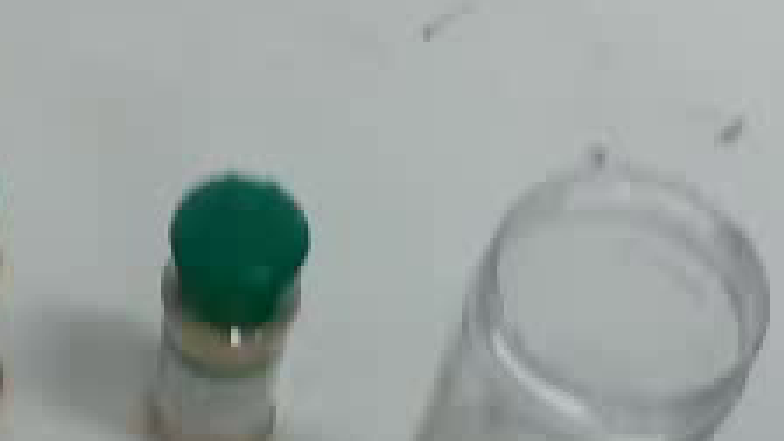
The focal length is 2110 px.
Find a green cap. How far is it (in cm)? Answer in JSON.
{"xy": [243, 229], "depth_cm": 54.0}
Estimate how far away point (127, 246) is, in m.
0.656
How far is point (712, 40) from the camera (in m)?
0.714
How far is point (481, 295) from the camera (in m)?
0.449
